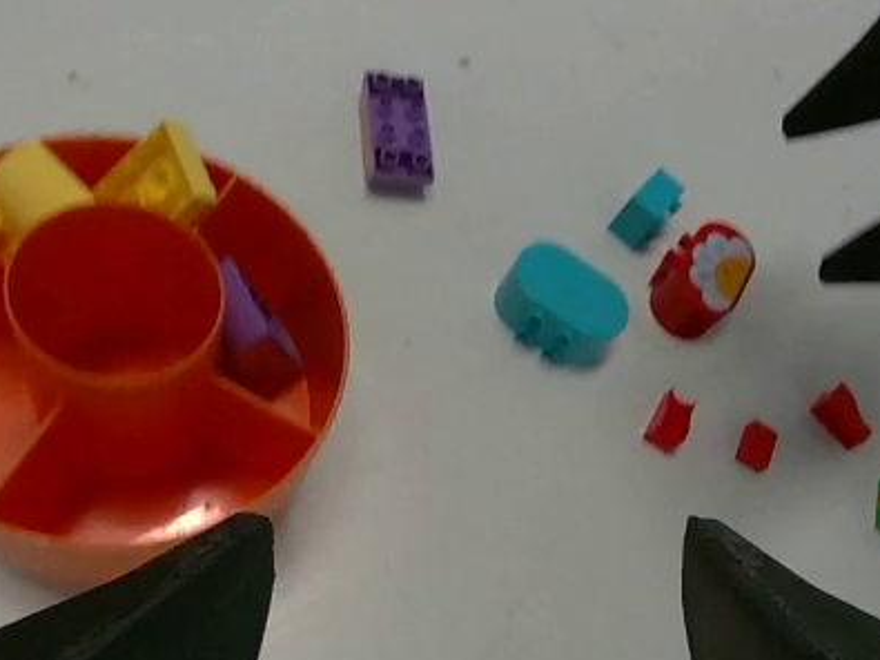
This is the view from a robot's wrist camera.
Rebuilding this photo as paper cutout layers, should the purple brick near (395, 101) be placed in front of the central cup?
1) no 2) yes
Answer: 1) no
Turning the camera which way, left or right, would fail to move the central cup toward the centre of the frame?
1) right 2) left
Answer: 1) right
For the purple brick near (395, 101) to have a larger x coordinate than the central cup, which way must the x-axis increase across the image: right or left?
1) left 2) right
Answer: 2) right
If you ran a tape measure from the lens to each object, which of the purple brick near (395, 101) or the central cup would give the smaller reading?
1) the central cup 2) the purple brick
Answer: 1) the central cup
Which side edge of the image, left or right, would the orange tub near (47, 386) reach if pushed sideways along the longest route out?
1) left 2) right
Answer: 2) right
